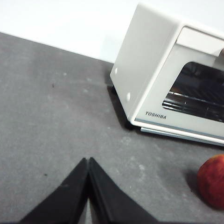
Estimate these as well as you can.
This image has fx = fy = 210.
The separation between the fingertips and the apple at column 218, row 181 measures 24.5 centimetres.
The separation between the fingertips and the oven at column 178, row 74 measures 26.6 centimetres.
